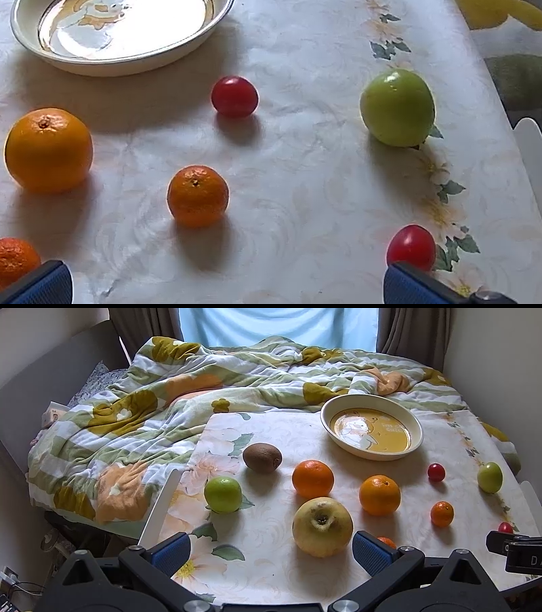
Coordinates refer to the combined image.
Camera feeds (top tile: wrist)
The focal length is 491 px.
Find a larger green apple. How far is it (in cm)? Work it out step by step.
Location: (396, 106)
Endpoints: (397, 68), (397, 147)
Apparent size = 147 - 68 = 79 px
Physical size ~ 5.3 cm
Distance from the camera = focal length * physical size / apparent size = 491 * 5.3 / 79 = 32.9 cm
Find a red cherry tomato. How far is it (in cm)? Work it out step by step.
Location: (234, 96)
Endpoints: (211, 98), (258, 98)
Apparent size = 258 - 211 = 47 px
Physical size ~ 3.4 cm
Distance from the camera = focal length * physical size / apparent size = 491 * 3.4 / 47 = 35.5 cm
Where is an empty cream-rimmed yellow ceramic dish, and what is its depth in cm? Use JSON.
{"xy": [124, 8], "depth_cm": 43.2}
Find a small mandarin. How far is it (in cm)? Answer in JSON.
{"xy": [11, 263], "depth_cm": 25.0}
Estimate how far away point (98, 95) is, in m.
0.369
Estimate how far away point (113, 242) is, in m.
0.290
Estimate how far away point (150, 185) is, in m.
0.318
